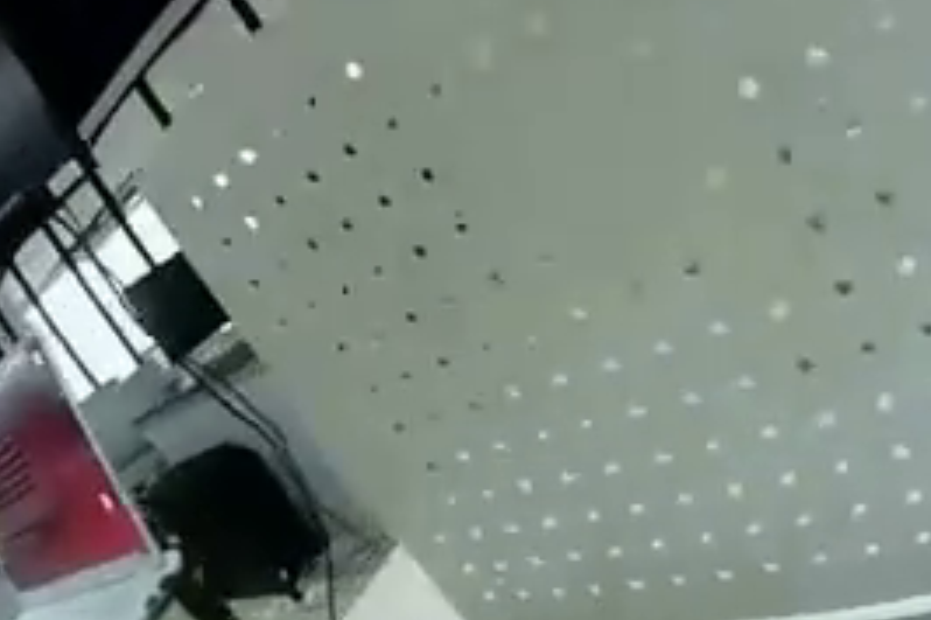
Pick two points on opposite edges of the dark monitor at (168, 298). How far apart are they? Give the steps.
Actual size ~ 33.9 cm
Opposite edges: (150, 274), (202, 341)
Apparent size = sqrt((202 - 150)**2 + (341 - 274)**2) = 85 px
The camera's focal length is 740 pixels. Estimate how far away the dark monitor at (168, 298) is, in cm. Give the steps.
Distance = focal length * actual size / apparent size = 740 * 33.9 / 85 = 295.1 cm
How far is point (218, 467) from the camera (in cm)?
252.4
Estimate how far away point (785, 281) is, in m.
0.237
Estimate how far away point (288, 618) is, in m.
2.410
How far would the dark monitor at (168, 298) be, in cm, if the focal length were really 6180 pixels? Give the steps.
Distance = focal length * actual size / apparent size = 6180 * 33.9 / 85 = 2464.7 cm
